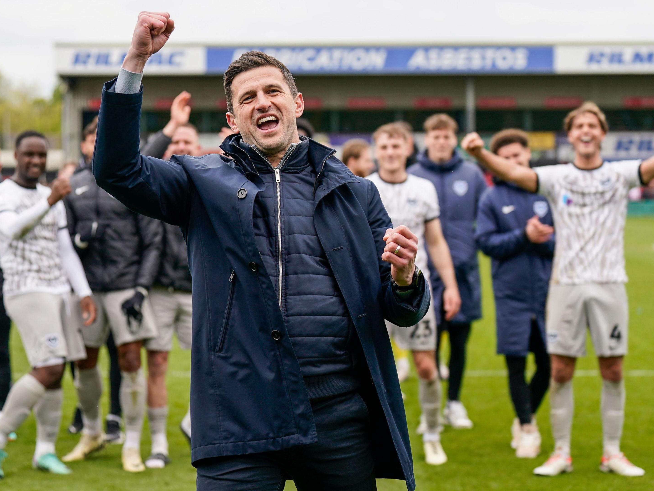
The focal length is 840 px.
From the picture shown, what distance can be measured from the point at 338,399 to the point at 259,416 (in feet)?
0.94

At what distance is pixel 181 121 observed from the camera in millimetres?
4882

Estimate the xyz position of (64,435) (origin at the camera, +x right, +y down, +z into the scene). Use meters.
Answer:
(-2.08, 1.50, 6.56)

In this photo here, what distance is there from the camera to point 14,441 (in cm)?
628

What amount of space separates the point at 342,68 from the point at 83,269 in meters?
38.9

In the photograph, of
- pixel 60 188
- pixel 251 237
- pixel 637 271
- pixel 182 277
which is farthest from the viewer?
pixel 637 271

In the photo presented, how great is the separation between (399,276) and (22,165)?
3.51m

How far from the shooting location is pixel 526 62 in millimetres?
44195

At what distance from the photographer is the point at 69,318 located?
5453 millimetres

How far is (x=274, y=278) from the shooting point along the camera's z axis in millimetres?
2702

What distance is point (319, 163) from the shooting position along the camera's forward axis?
9.39 feet

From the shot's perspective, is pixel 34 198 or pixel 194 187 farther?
pixel 34 198

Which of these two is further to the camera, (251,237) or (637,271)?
(637,271)

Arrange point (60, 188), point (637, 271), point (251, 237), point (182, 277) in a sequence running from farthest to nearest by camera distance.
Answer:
point (637, 271) → point (182, 277) → point (60, 188) → point (251, 237)

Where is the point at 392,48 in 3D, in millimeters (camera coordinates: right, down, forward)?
(3427, -10228, 43745)

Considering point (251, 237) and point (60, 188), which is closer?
point (251, 237)

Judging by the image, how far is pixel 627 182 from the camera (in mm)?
5389

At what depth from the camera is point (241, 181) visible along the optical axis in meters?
2.74

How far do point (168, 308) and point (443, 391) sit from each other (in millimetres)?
3278

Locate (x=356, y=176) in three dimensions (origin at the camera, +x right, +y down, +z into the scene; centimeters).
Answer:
(11, -24, 298)

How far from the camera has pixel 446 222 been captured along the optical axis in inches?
280

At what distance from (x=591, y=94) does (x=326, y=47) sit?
49.1 ft

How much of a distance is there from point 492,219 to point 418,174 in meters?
1.17
